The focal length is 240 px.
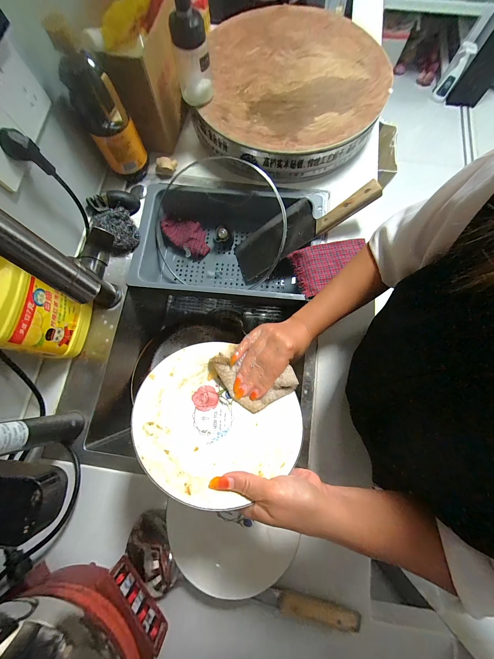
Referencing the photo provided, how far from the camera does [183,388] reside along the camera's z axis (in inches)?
12.53

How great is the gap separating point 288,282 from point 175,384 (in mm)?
372

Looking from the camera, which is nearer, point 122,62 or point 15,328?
point 15,328

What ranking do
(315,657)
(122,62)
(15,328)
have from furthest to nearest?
(122,62)
(315,657)
(15,328)

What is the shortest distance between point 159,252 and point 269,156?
31.1 centimetres

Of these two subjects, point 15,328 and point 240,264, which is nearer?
point 15,328

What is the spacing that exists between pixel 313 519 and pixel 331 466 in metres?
0.201

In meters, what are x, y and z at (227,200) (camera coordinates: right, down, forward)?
(-0.044, -0.294, 0.553)

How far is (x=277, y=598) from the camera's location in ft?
1.160

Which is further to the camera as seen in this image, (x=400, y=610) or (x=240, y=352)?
(x=400, y=610)

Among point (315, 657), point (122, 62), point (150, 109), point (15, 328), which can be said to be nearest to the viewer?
point (15, 328)

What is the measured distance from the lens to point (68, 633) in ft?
0.865

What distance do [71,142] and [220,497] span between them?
2.035ft

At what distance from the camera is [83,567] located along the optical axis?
35.8cm

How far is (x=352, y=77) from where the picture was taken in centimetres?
54.6

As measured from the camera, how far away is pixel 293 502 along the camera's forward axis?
0.715ft

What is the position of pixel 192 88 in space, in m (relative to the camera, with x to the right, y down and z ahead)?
(-0.113, -0.497, 0.503)

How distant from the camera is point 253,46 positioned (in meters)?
0.572

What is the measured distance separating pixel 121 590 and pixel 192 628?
0.401ft

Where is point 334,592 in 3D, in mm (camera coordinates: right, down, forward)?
(135, 404, 374)

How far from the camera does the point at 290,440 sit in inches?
11.36

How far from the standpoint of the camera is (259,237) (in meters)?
0.566

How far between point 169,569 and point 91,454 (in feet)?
0.706
